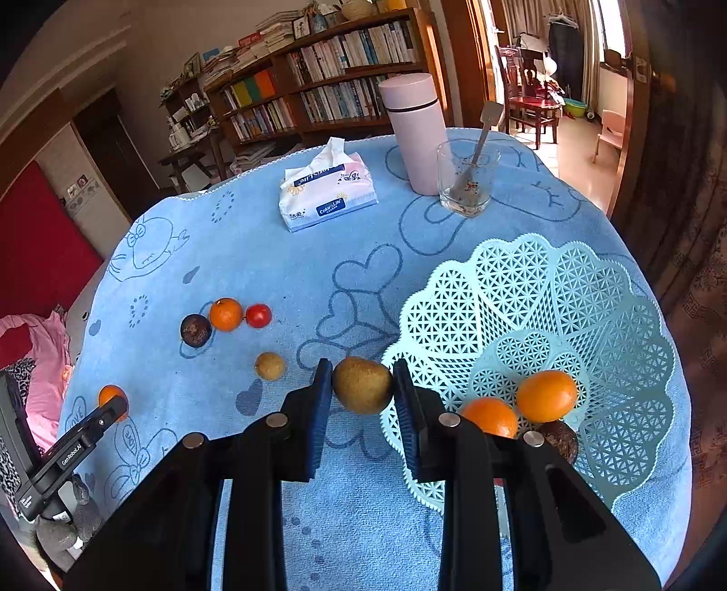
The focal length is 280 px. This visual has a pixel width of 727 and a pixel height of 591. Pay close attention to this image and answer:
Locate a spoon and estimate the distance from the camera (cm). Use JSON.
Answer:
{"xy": [482, 139], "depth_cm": 27.4}

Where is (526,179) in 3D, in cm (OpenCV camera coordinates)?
(23.1, -16.5, 31.4)

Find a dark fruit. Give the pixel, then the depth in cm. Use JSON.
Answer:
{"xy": [561, 439], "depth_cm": 12.8}

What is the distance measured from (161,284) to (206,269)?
112mm

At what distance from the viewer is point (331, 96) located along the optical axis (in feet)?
3.88

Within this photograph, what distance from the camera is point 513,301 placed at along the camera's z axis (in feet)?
0.68

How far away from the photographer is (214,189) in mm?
510

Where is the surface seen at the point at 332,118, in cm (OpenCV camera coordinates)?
(-15.0, -98.2, 130.4)

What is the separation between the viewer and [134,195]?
2.88 m

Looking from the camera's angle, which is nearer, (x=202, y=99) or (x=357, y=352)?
(x=357, y=352)

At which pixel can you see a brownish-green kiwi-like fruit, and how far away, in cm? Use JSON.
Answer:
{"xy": [362, 384], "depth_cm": 11.7}

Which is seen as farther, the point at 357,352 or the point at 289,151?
the point at 289,151

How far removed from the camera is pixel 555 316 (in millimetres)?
192

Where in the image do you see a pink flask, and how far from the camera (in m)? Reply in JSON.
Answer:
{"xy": [416, 132], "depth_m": 0.278}

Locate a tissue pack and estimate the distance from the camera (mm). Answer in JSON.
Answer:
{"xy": [327, 191], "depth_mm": 338}

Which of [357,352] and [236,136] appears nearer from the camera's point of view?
[357,352]

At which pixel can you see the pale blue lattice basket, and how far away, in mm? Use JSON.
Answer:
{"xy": [591, 296], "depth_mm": 169}

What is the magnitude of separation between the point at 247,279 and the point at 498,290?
285 mm

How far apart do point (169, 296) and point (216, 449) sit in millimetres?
399

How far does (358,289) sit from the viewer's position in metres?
0.28

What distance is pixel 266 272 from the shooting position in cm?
33.4

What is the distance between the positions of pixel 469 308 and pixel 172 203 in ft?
1.99

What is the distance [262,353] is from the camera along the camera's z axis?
9.52 inches
